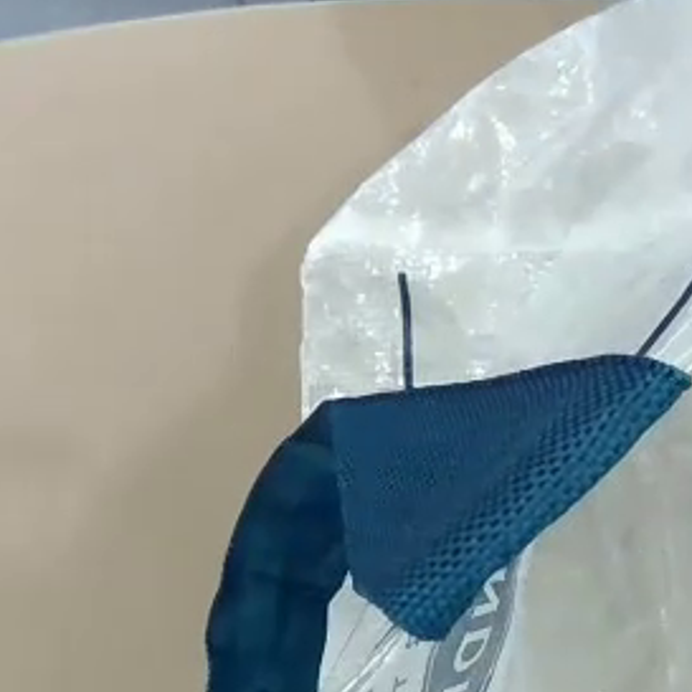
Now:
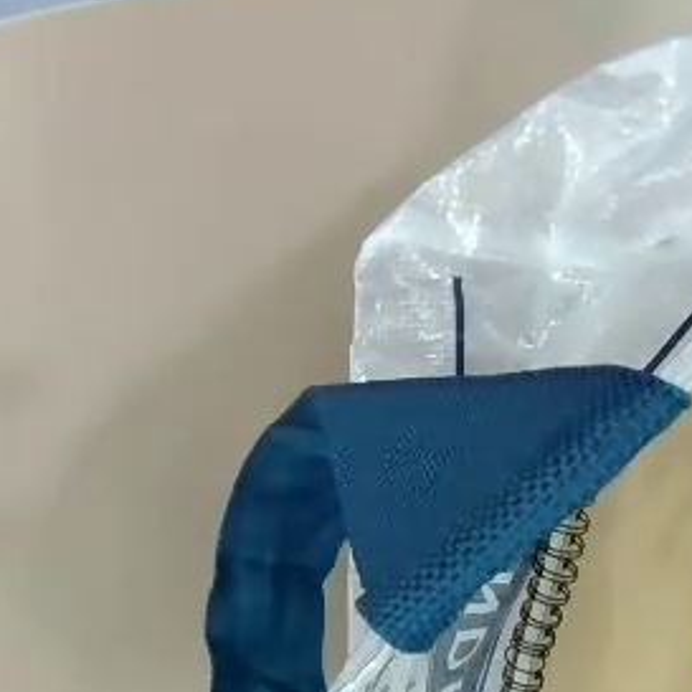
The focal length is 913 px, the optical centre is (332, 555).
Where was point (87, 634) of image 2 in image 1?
[76, 627]
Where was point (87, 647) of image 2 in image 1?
[75, 639]
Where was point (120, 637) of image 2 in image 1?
[107, 632]
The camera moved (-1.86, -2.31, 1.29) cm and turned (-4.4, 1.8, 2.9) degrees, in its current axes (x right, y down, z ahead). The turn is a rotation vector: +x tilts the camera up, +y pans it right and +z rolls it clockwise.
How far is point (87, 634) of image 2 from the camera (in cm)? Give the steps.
Same point in image 1: (76, 627)
Lens distortion: too large to triangulate
Depth by eye ≈ 33.8 cm
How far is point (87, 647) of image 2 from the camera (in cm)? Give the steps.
Same point in image 1: (75, 639)
Lens distortion: too large to triangulate
Depth by eye ≈ 33.9 cm
